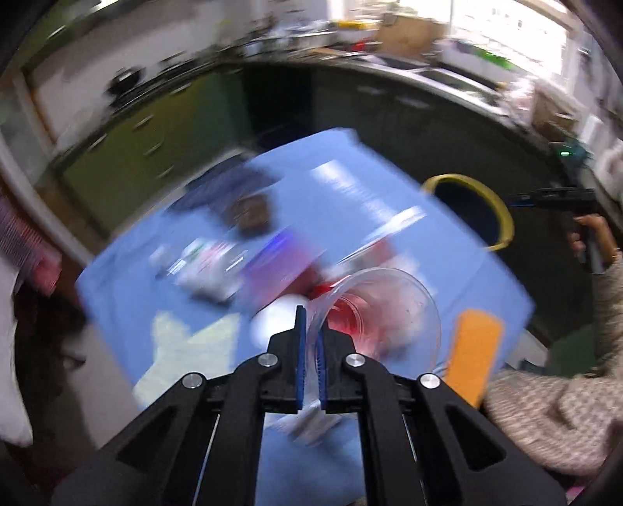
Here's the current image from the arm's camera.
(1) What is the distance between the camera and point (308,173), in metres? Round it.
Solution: That's 0.43 metres.
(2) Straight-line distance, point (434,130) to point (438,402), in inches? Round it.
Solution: ~35 inches
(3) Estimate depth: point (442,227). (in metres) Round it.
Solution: Point (442,227) sits about 0.34 metres away.
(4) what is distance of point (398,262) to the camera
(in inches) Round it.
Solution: I'd say 12 inches.
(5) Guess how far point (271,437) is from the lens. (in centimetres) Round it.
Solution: It's about 20 centimetres away.
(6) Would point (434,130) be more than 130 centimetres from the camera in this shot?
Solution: No
